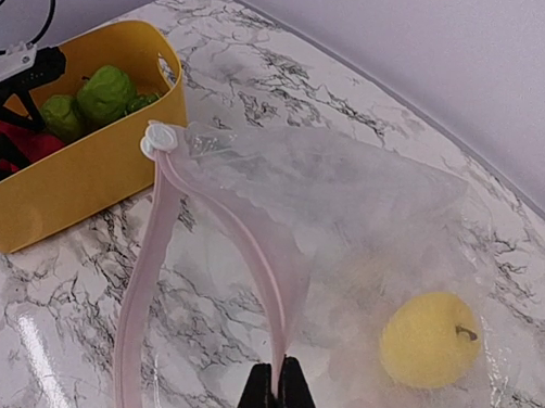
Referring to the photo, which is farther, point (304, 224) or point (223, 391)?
point (304, 224)

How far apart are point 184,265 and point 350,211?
17.0 cm

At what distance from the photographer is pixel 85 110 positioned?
1.368 feet

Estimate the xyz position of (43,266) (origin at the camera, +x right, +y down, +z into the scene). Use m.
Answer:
(-0.250, 0.071, 0.355)

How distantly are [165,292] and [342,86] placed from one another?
354mm

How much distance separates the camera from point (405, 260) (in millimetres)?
336

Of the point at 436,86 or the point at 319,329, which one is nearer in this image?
the point at 319,329

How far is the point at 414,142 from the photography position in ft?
1.428

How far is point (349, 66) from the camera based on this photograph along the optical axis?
1.740 feet

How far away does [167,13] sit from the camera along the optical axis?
653 mm

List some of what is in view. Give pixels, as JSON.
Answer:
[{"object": "small white slider", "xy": [156, 138]}, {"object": "large clear crinkly plastic bag", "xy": [359, 192]}, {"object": "round yellow plastic fruit", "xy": [430, 339]}]

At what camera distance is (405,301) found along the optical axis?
1.045 ft

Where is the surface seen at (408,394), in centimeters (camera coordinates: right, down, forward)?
(11.7, 16.4, 27.9)

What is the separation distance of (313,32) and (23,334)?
1.959 feet

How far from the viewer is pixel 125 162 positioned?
1.136 feet

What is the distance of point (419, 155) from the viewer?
42.4 cm

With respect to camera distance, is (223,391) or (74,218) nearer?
(223,391)

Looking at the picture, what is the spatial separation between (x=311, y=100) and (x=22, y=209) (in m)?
0.372
